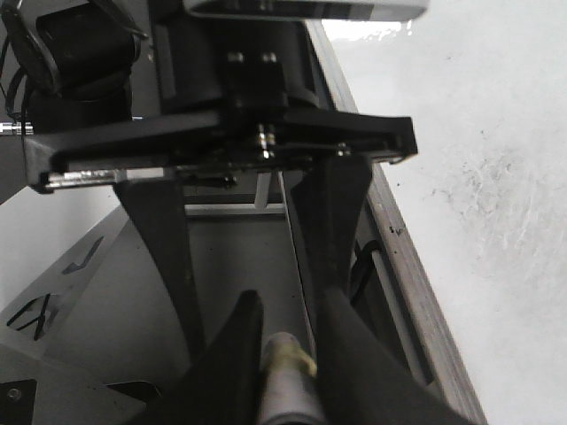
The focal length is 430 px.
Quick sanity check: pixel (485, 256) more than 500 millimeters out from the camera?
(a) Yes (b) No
b
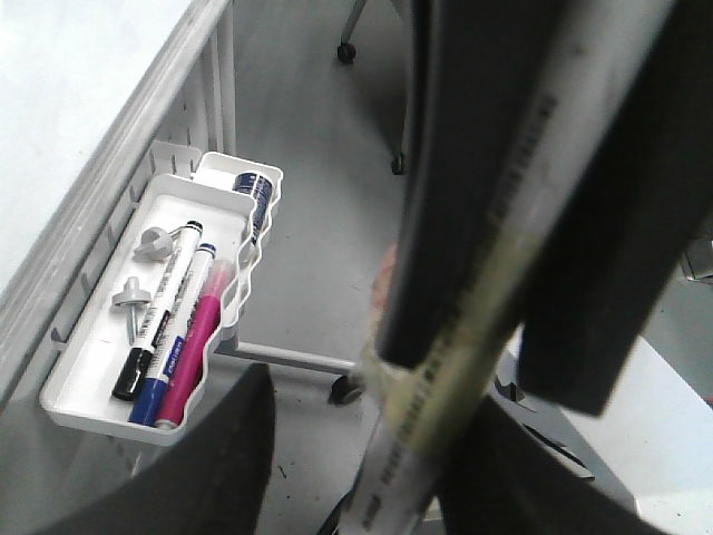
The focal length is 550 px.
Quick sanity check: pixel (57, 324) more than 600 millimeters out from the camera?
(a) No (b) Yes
a
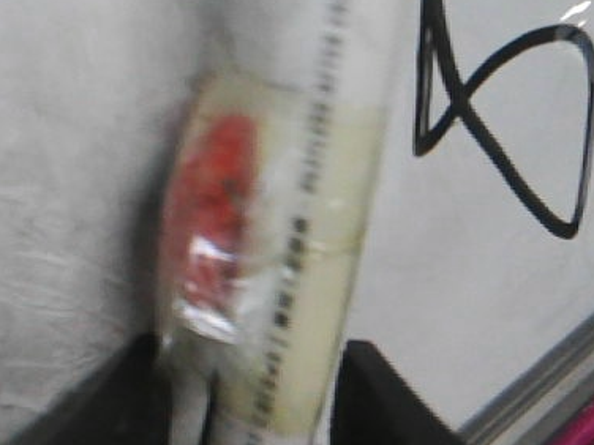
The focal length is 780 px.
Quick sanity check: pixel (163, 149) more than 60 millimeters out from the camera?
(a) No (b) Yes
b
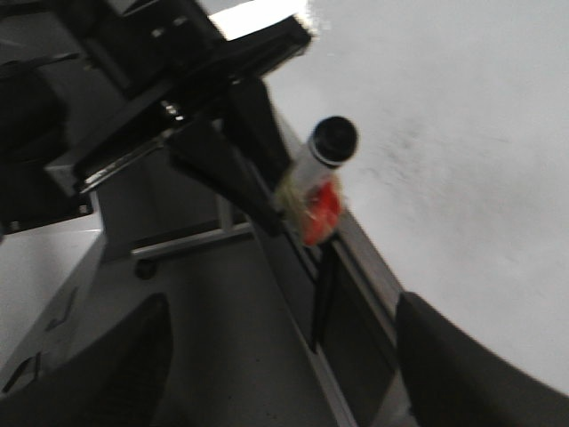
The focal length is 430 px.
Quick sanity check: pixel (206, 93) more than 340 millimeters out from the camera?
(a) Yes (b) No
b
